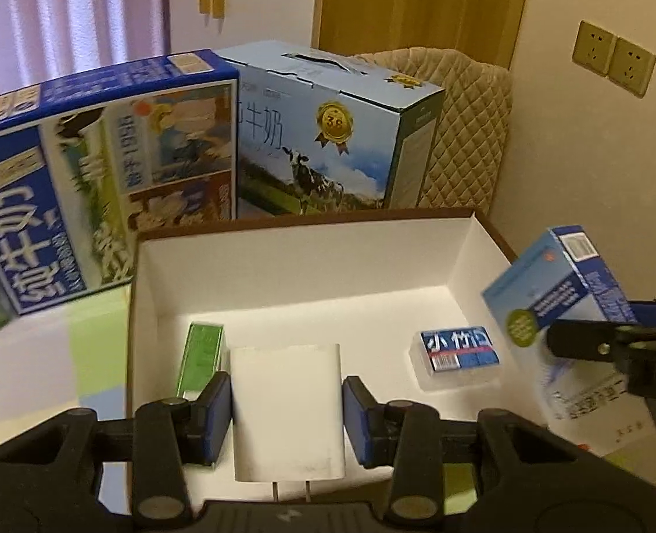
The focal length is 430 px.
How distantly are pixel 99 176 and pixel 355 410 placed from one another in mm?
346

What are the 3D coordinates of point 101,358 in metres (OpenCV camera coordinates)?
(-0.224, 0.091, 0.381)

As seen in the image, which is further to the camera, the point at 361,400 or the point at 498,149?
the point at 498,149

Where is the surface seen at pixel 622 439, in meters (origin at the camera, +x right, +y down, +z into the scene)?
(0.158, 0.088, 0.176)

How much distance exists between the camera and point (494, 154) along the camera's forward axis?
2.730 ft

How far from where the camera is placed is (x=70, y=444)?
70mm

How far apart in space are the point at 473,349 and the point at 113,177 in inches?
15.18

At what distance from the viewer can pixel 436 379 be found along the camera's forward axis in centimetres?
39.4

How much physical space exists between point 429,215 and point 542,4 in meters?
0.655

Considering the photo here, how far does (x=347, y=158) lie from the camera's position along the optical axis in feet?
1.505

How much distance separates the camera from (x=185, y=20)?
3.172 feet

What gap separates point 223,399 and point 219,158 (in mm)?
339

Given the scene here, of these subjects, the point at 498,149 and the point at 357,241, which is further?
the point at 498,149

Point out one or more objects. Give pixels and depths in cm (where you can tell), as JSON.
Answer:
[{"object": "white charger plug", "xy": [286, 409], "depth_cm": 13.8}, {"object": "dark blue milk carton case", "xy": [96, 182], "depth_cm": 35.8}, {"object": "small blue-labelled clear case", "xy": [459, 360]}, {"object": "light blue milk case", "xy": [340, 142], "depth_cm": 45.1}, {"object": "tabletop", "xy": [27, 374], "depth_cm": 34.8}, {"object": "open white cardboard tray", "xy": [300, 264], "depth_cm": 42.7}]

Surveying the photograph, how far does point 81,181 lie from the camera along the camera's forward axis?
348 mm

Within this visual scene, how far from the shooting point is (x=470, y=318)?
18.59 inches

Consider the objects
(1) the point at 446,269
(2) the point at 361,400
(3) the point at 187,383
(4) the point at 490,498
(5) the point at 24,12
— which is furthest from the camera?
(5) the point at 24,12

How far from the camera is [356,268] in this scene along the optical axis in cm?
45.4
